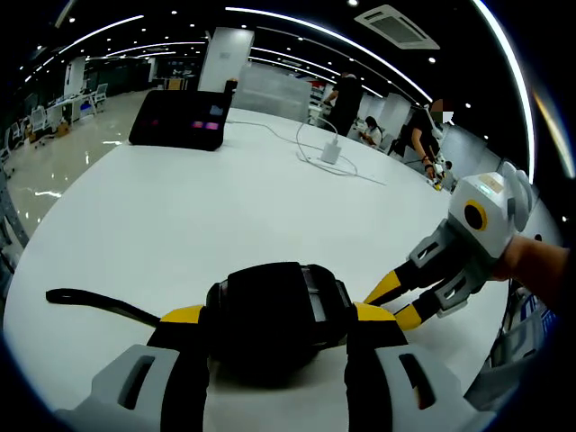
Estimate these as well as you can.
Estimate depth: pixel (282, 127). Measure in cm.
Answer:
74.0 centimeters
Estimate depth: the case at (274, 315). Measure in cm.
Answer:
7.5 centimeters
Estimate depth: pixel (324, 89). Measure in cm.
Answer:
508.0 centimeters
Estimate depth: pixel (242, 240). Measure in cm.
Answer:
21.5 centimeters
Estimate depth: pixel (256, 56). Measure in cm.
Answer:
426.9 centimeters
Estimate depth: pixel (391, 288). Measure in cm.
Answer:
15.4 centimeters
